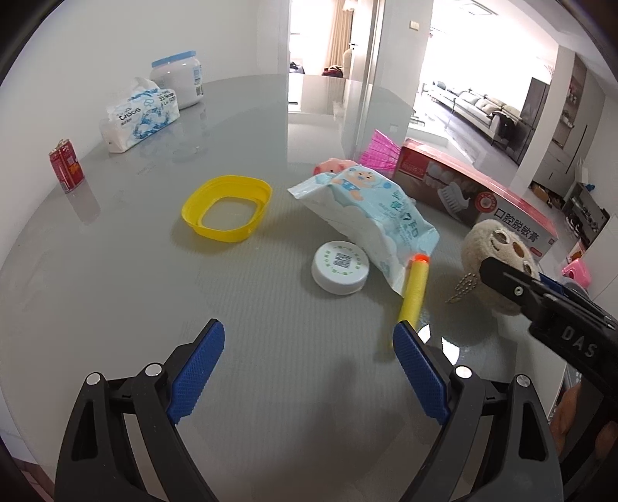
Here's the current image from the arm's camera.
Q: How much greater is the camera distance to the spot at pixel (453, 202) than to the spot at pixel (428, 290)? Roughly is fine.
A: 46 mm, approximately.
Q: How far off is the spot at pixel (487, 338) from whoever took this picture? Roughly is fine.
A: About 139 mm from the camera.
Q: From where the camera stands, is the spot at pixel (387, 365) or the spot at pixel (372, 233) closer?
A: The spot at pixel (387, 365) sits closer.
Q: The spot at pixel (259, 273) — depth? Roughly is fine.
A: 168 mm or so.
